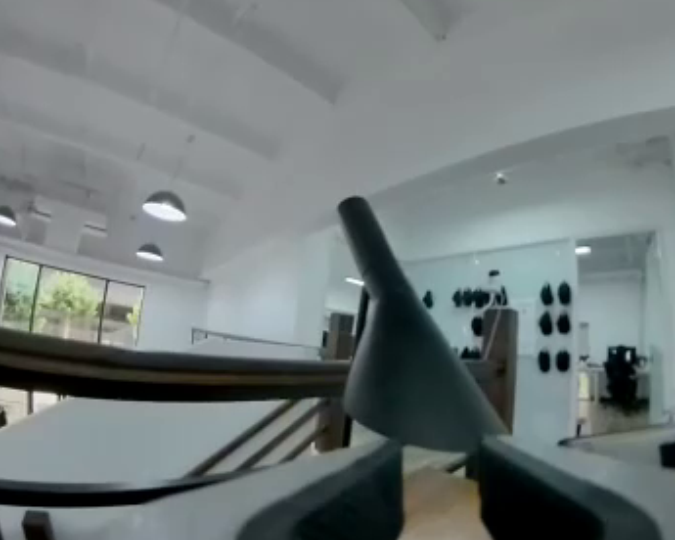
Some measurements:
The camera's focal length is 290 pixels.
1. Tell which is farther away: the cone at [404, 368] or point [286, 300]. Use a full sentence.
Between the cone at [404, 368] and point [286, 300], the greater distance from the camera belongs to point [286, 300].
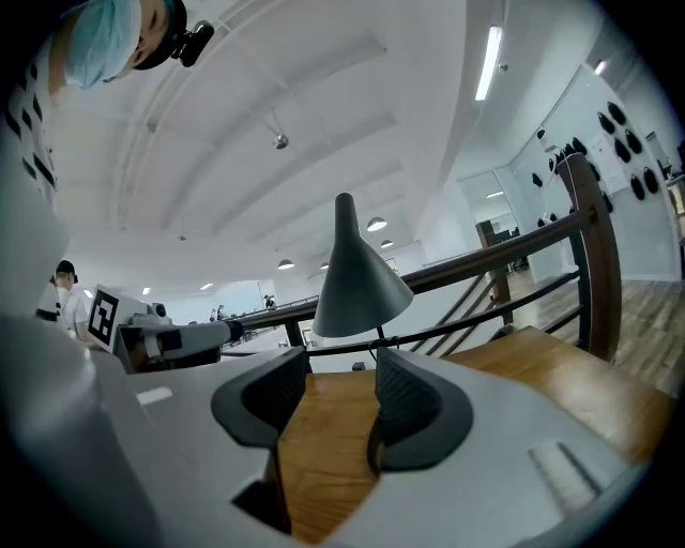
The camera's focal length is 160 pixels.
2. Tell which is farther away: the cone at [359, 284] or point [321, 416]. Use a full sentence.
Between the cone at [359, 284] and point [321, 416], the greater distance from the camera belongs to point [321, 416].
